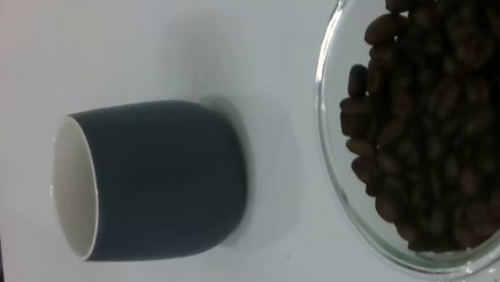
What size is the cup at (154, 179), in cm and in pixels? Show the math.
Real span ≈ 11.3 cm
Edge pixels: (52, 190), (245, 171)
Apparent span = √((245 - 52)² + (190 - 171)²) = 194 px
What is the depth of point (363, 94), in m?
0.228
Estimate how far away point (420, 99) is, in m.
0.208
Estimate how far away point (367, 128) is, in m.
0.226
